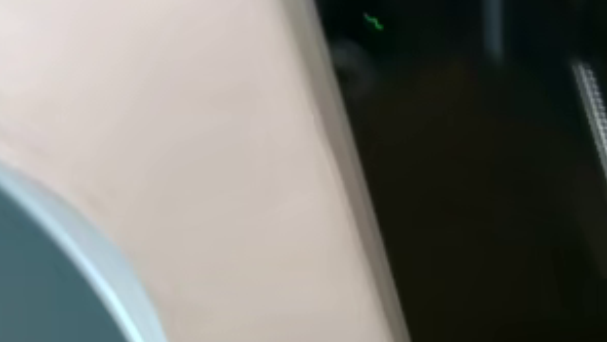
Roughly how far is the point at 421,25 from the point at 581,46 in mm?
142

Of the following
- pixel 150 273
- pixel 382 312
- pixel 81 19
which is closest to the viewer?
pixel 81 19

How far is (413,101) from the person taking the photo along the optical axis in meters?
0.546

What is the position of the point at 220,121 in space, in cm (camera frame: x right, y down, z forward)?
(-6.4, -3.6, 50.0)

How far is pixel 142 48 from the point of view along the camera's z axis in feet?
1.428

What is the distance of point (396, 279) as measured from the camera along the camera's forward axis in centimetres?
72.2

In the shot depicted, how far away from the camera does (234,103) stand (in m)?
0.491

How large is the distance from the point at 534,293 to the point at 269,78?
1.607ft

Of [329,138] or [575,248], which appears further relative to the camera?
[575,248]

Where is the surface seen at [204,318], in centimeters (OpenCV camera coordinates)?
(-10.5, 15.5, 68.3)

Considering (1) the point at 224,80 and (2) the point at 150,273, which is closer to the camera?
(1) the point at 224,80

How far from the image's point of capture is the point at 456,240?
700 mm

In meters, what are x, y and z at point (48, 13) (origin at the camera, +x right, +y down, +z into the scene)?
(-0.157, -0.098, 0.397)

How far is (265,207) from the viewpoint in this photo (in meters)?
0.582

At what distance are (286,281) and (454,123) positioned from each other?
0.224m

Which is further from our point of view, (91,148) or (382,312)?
(382,312)

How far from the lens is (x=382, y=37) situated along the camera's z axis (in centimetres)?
49.3

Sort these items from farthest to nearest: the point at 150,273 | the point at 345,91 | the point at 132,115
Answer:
the point at 150,273 → the point at 345,91 → the point at 132,115

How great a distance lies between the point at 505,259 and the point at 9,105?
537 mm

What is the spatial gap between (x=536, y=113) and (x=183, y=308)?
0.367 metres

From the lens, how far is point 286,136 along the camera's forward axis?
1.738 feet

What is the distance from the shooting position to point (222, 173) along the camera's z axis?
0.539 m

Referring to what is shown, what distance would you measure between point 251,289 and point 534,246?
30.4cm
